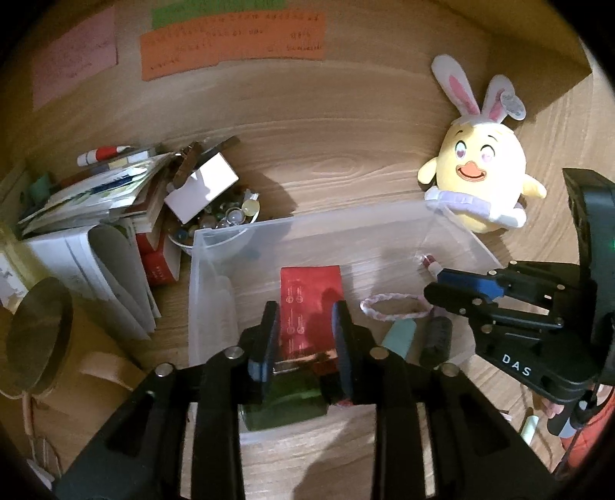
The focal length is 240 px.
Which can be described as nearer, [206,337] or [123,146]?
[206,337]

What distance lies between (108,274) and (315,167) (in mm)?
273

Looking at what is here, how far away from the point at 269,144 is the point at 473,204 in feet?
0.891

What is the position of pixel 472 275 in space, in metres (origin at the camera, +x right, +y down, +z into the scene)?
(0.127, 0.021, 0.149)

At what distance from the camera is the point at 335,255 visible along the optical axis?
0.248m

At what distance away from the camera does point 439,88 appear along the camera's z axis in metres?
0.262

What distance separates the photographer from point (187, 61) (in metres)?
0.167

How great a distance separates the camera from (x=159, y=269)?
8.11 inches

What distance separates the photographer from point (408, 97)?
268 millimetres

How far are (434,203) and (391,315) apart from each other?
0.138 m

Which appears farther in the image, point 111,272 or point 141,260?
point 141,260

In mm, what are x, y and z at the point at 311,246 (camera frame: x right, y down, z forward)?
(4, -2, 228)

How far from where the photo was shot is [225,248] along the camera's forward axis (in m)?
0.201

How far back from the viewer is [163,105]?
0.190m

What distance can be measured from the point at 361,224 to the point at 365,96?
17.9 centimetres

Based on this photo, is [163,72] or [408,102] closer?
[163,72]

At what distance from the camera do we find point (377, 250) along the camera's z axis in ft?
0.863

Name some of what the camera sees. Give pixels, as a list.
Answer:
- clear bin (216, 246)
- green bottle (284, 404)
